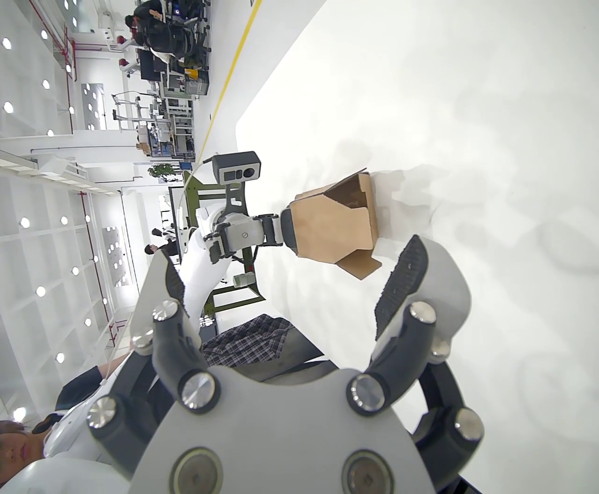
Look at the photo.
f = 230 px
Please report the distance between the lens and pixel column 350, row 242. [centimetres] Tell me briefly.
From where the picture was taken, pixel column 350, row 242 is about 23.9 centimetres away.
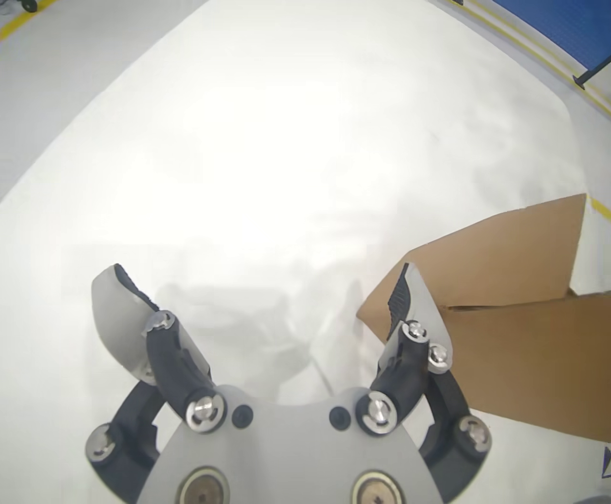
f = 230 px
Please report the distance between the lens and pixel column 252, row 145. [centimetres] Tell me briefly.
From where the picture was taken, pixel column 252, row 145 is about 19.0 centimetres away.
